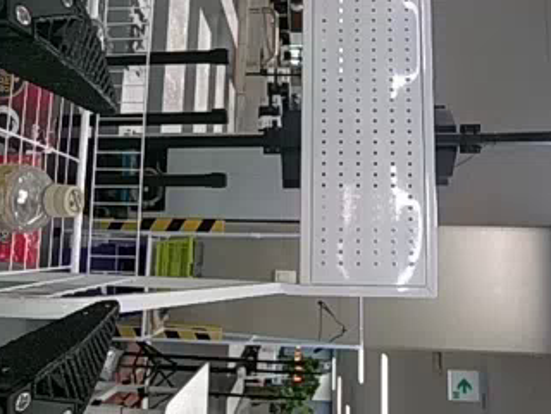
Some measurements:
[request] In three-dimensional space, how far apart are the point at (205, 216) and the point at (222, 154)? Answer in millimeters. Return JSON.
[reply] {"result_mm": 400}
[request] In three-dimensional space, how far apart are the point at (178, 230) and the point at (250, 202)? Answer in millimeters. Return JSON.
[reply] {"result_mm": 458}
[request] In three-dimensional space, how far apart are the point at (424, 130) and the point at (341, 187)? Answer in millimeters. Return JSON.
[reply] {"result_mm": 147}
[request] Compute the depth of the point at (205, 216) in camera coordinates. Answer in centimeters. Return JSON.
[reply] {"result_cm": 226.3}
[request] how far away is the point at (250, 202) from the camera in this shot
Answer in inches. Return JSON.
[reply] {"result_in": 88.7}
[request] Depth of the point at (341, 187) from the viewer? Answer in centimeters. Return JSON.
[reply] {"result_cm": 54.3}
